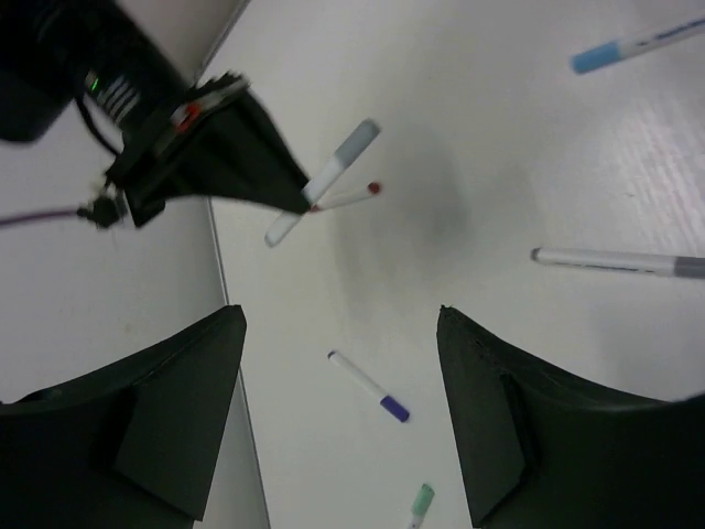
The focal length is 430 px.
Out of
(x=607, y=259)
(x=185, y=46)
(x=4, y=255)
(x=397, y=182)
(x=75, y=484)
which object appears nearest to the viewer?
(x=75, y=484)

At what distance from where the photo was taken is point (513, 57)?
1.136 feet

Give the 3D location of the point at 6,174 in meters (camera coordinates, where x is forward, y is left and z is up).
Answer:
(0.622, 0.510, 0.131)

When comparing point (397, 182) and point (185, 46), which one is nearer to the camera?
point (397, 182)

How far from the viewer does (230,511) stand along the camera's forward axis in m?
0.658

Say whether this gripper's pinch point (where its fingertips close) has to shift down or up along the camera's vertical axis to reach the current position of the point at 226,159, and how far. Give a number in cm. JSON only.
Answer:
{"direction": "up", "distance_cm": 8.4}

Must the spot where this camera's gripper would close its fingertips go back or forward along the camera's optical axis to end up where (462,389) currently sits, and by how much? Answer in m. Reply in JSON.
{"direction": "back", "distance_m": 0.031}

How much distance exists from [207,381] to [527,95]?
328 mm

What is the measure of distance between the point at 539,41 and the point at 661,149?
0.126 meters

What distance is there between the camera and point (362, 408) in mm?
477

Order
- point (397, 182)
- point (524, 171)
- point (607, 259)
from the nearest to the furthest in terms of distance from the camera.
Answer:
point (607, 259) → point (524, 171) → point (397, 182)

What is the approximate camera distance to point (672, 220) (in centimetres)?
27.2

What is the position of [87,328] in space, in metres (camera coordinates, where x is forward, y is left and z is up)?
(0.622, 0.391, -0.093)

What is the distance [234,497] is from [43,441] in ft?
2.344

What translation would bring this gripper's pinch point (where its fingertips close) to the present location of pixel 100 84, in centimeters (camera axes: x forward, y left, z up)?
(10.6, 14.6, 12.6)

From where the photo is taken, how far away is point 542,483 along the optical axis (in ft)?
0.223

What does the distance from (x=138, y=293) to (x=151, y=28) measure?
46.7cm

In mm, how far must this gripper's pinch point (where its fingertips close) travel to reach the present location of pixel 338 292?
354

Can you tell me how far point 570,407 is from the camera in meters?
0.063

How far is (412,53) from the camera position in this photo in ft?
1.382

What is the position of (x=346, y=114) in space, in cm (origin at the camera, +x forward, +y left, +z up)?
(49.0, 1.2, 17.1)

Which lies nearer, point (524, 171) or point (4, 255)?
point (524, 171)

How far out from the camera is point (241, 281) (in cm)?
66.7

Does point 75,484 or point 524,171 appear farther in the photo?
point 524,171

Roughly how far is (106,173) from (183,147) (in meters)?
0.061

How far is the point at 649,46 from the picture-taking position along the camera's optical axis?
0.916 ft

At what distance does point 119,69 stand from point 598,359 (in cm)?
36.5
